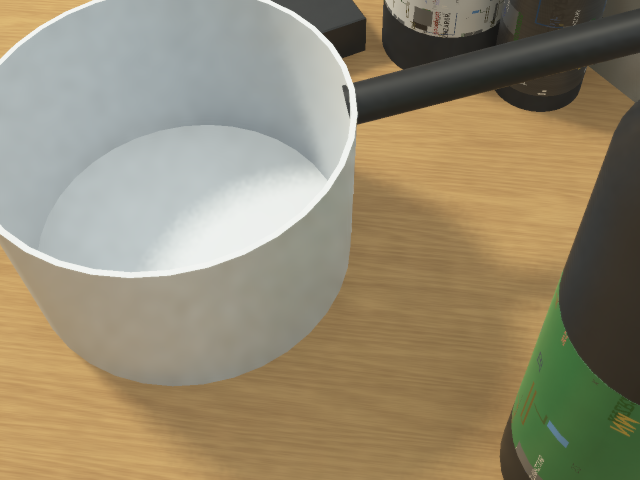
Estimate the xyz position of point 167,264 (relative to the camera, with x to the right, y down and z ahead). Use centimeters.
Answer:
(-9.1, 1.5, 52.4)

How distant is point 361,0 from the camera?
26.17 inches

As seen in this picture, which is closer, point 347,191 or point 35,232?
point 347,191

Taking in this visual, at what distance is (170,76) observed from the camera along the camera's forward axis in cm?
55.3

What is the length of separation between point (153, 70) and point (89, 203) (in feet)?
0.305

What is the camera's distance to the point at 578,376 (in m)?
0.322

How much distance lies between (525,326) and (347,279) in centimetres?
10.6

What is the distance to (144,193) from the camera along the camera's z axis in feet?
1.825

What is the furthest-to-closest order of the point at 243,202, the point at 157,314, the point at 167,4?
the point at 243,202
the point at 167,4
the point at 157,314

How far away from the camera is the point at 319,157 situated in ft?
1.813

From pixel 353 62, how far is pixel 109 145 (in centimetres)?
18.2

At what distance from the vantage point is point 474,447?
458mm

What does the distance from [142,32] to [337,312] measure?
0.665 ft

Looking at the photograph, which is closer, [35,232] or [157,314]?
[157,314]

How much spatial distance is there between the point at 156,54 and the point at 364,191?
155 millimetres

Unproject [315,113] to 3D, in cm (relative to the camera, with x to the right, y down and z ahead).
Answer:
(-0.3, -7.6, 52.6)

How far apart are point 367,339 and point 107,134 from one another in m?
0.218

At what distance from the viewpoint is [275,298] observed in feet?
1.442

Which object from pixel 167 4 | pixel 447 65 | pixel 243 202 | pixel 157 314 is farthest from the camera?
pixel 243 202

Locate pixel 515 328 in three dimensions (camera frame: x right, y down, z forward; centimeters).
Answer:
(11.1, 5.0, 49.8)

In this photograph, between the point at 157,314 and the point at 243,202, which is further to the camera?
the point at 243,202

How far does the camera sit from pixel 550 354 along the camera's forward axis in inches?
13.47

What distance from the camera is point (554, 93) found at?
580mm
